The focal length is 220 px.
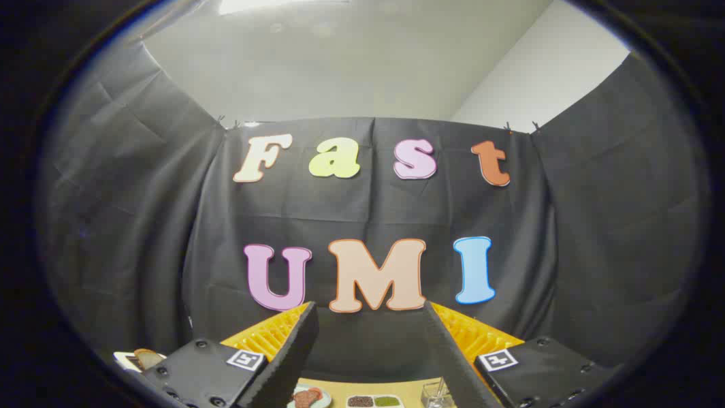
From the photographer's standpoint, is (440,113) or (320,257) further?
(440,113)

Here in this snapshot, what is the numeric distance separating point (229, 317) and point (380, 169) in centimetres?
104.0

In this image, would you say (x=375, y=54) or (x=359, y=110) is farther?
(x=359, y=110)

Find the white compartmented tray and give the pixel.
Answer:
(375, 406)

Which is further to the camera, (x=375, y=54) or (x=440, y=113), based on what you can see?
(x=440, y=113)

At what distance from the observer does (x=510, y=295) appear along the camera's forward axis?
68.5cm

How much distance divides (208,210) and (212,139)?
0.594 metres

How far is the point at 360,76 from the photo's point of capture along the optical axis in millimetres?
2198

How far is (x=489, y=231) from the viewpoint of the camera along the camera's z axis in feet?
2.772

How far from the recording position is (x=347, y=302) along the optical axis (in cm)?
73.8

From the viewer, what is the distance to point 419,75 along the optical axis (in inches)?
83.49

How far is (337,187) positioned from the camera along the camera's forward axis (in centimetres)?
98.8

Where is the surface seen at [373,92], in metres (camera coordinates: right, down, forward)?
(0.106, -1.569, 2.433)

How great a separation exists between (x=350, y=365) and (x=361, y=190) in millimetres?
838

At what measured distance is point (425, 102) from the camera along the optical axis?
251.8 centimetres

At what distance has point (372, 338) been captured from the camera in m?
0.677

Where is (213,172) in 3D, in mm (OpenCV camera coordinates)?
(-864, -218, 1072)

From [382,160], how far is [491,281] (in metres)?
0.803
